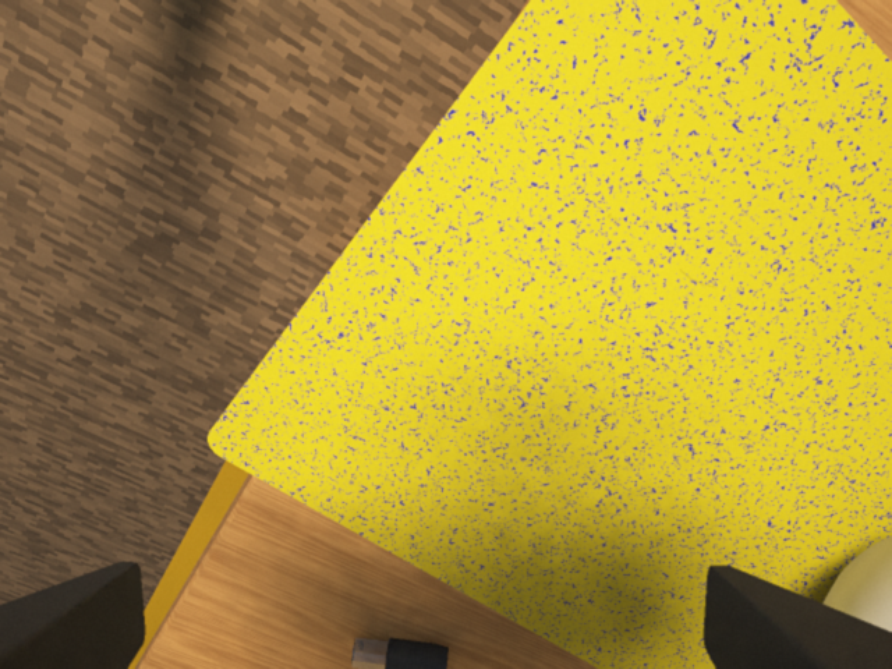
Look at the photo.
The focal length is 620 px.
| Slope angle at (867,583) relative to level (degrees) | 57 |
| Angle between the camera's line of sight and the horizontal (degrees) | 58 |
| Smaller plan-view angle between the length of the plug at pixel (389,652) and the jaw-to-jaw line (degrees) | 6 |
